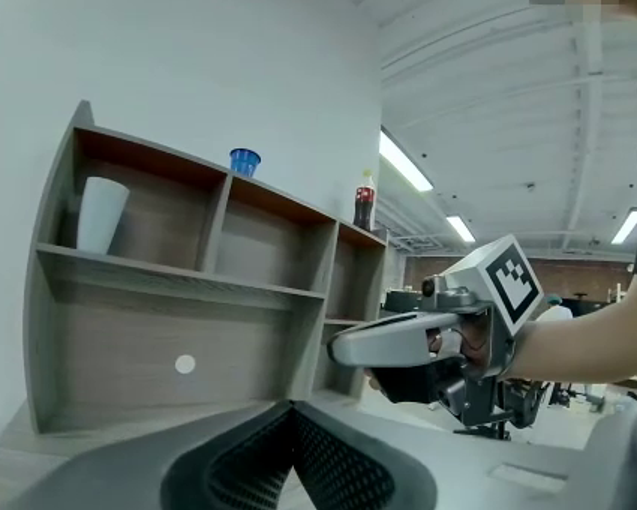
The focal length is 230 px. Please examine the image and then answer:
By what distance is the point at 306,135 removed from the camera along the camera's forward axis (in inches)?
29.61

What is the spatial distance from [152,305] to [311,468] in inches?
19.73

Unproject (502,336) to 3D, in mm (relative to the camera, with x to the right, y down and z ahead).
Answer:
(143, 56, 142)

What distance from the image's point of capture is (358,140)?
3.120ft

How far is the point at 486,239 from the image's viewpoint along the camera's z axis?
460.5cm

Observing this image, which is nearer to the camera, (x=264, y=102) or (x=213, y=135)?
(x=213, y=135)

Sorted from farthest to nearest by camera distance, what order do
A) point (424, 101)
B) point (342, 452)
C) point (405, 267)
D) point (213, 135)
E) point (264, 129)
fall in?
point (405, 267), point (424, 101), point (264, 129), point (213, 135), point (342, 452)

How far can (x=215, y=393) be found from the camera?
1.614ft

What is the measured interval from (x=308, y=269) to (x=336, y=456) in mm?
601

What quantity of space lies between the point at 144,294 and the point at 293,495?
496 mm

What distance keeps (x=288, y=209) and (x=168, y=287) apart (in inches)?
13.90

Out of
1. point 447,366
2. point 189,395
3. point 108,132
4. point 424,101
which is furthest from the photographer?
point 424,101

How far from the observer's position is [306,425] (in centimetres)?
8.2

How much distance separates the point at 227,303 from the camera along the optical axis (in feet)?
1.752

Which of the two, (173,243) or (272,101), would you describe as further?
(272,101)

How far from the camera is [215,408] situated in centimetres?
46.5

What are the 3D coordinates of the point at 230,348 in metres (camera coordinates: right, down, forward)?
(-0.233, 0.245, 0.533)

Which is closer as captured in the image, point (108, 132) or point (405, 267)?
point (108, 132)

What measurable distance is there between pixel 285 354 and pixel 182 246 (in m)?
0.430

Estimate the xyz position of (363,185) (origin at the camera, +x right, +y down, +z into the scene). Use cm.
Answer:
(16.0, -24.9, 80.8)

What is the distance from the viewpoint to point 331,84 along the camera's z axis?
0.865 metres

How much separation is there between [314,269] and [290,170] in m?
0.320

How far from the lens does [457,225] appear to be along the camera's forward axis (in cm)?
358.0
